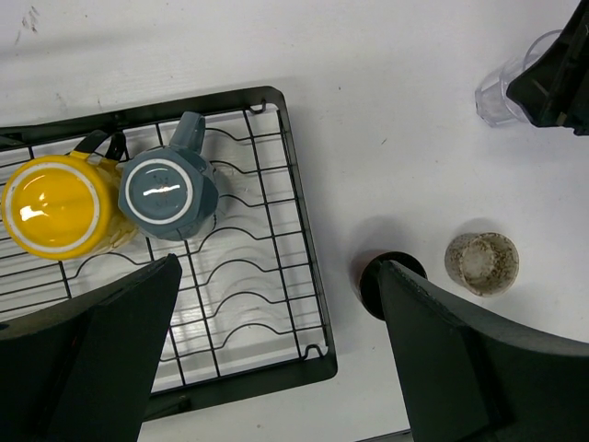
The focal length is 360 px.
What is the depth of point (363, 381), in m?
0.428
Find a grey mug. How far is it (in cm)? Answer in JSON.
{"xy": [168, 193], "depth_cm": 25.9}
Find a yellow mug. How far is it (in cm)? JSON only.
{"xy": [62, 214], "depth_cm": 27.8}
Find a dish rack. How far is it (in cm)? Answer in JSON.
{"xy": [250, 335], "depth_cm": 40.1}
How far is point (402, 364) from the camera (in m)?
0.119
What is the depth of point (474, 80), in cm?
42.4
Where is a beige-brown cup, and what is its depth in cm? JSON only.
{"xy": [481, 261], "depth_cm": 43.1}
